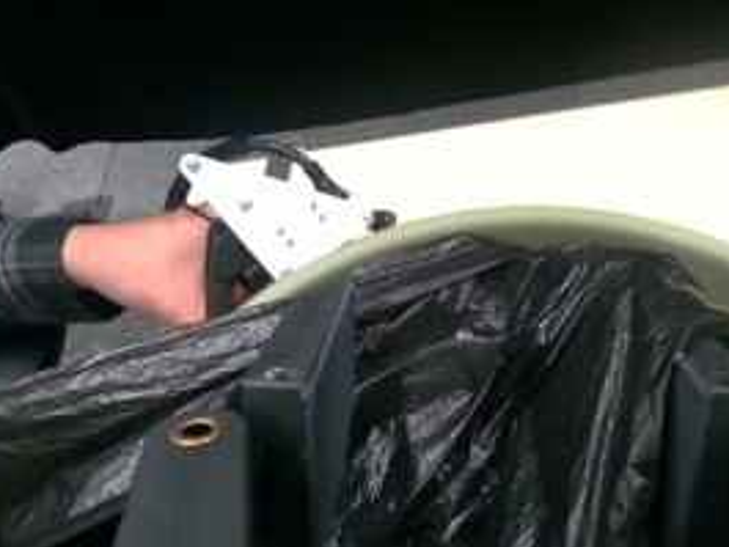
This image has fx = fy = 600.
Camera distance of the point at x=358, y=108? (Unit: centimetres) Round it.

130

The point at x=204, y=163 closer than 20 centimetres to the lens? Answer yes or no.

No

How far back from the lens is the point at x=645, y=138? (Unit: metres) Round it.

0.48

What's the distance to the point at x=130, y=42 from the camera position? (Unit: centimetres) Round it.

115

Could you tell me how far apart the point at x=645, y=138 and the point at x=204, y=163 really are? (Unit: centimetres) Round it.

37

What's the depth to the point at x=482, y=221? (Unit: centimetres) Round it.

19

